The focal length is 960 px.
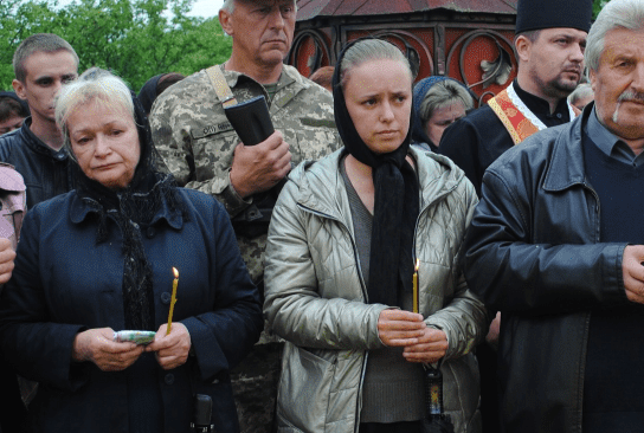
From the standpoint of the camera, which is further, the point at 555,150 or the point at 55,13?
the point at 55,13

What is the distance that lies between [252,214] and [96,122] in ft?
2.54

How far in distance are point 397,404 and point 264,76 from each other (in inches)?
61.4

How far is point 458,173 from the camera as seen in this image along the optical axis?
3.18 meters

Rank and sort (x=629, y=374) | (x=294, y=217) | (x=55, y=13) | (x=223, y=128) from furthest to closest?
(x=55, y=13), (x=223, y=128), (x=294, y=217), (x=629, y=374)

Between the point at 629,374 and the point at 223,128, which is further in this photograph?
the point at 223,128

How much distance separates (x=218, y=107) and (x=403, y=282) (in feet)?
3.89

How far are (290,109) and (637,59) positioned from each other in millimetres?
1542

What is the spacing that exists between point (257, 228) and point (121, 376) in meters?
0.93

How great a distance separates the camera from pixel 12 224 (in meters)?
3.64

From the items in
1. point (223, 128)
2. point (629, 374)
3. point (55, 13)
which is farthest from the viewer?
point (55, 13)

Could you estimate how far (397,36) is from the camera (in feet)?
36.5

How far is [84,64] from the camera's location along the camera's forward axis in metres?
29.7

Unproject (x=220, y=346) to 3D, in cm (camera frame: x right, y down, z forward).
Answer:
(-30, 39, 293)

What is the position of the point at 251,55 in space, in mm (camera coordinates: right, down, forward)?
(-277, -643, 3855)

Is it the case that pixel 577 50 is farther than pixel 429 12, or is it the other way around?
pixel 429 12

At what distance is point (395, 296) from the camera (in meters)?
2.98

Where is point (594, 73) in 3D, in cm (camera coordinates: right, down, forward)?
(84, -44, 287)

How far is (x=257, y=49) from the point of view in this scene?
3.83 metres

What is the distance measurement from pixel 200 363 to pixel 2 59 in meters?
26.9

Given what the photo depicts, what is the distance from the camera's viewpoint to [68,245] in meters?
2.97

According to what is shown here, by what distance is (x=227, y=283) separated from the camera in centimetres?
308

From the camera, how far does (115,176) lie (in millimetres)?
2995
